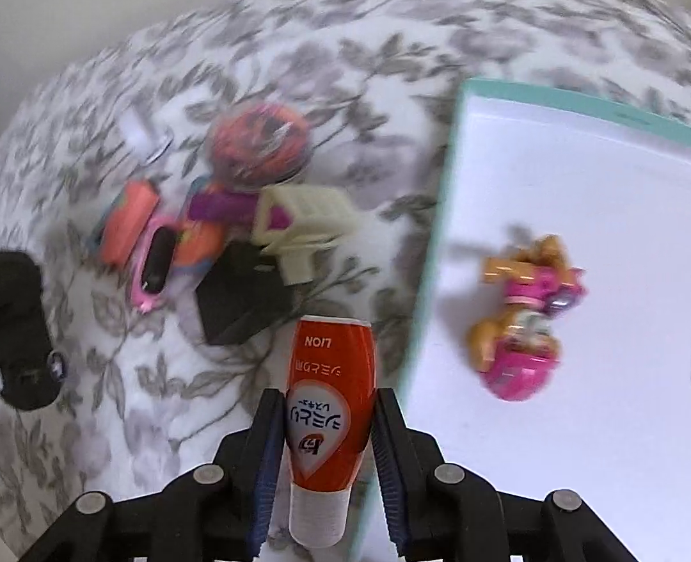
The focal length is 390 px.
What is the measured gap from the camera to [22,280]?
128 millimetres

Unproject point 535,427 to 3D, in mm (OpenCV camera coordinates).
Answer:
(93, 70, 166)

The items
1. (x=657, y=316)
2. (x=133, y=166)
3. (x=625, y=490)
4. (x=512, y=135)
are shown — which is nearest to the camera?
(x=625, y=490)

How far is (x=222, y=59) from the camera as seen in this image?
1.112ft

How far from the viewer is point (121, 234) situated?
0.26m

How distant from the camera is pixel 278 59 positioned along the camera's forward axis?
1.010 ft

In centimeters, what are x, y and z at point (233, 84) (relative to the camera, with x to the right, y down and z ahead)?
(-9.9, -17.9, 31.5)

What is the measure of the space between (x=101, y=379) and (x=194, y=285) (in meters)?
0.10

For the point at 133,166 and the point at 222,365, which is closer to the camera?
the point at 222,365

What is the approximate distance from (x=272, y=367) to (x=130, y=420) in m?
0.12

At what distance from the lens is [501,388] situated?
0.15 meters

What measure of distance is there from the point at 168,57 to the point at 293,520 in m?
0.47

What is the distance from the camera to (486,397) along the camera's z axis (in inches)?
6.99

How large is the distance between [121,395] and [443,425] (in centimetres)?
21.1

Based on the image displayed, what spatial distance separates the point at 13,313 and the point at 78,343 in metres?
0.17

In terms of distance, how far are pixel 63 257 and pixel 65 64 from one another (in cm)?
52.9

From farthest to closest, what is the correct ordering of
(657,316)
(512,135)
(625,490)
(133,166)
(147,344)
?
(133,166), (147,344), (512,135), (657,316), (625,490)

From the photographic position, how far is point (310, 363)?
10.8cm

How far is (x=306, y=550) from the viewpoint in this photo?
0.17m

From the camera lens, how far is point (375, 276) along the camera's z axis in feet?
0.71

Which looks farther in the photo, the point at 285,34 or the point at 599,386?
the point at 285,34

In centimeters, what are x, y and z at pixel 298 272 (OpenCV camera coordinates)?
(-2.6, -0.5, 22.1)

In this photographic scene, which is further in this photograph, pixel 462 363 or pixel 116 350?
pixel 116 350
